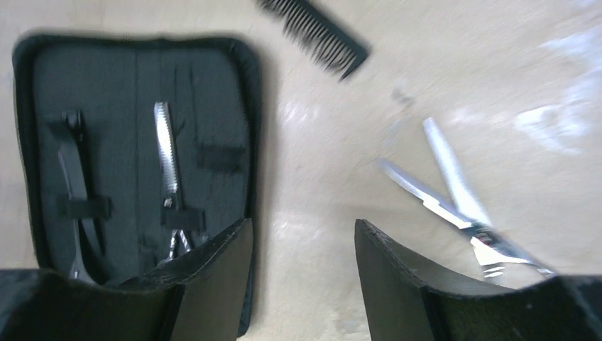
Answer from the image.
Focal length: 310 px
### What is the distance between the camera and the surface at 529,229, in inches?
6.5 in

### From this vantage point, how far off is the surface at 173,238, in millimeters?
237 mm

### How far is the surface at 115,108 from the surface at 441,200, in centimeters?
23.6 cm

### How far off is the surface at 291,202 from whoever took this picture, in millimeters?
208 mm

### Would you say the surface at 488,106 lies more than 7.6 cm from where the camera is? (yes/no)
yes

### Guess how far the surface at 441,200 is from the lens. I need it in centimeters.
17.8 cm

